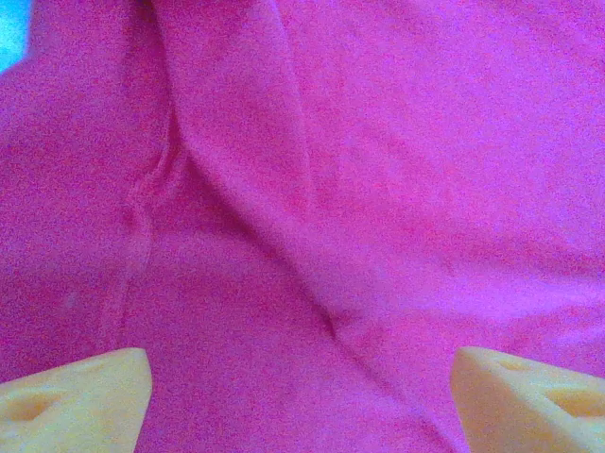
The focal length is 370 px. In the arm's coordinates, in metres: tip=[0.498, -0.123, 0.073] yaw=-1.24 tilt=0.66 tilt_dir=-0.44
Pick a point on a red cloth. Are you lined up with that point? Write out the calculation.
Red cloth: at (295, 198)
Spot straight below the gripper: (236, 325)
Gap right in the picture ≈ 0.023 m
Gap up in the picture ≈ 0.046 m
Picture right, in the arm's axes = (cos(yaw), sin(yaw)) = (cos(-1.24), sin(-1.24)) = (0.325, -0.946)
Picture up, in the arm's axes = (-sin(yaw), cos(yaw)) = (0.946, 0.325)
Move = gap right × picture right + gap up × picture up = 0.023 × (0.325, -0.946) + 0.046 × (0.946, 0.325) = (0.051, -0.007) m
New position = tip + move = (0.498, -0.123) + (0.051, -0.007) = (0.549, -0.130) m
Distance to move = √(0.051² + (-0.007)²) = 0.051 m
Lined up (within 0.02 m)? 0.051 ≥ 0.02, so no
